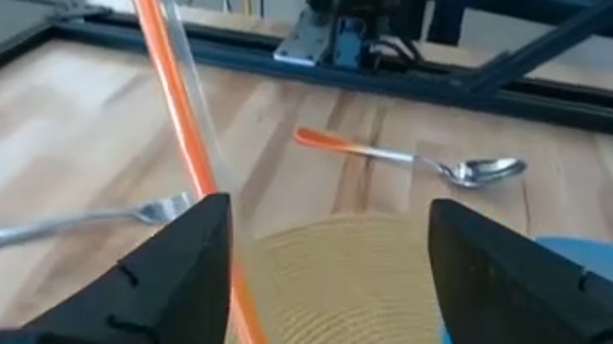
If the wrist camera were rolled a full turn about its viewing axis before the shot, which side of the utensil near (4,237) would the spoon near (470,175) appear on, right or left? right
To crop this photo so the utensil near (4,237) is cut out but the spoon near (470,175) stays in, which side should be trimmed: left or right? left
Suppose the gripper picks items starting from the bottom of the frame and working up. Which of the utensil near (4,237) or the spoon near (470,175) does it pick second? the spoon
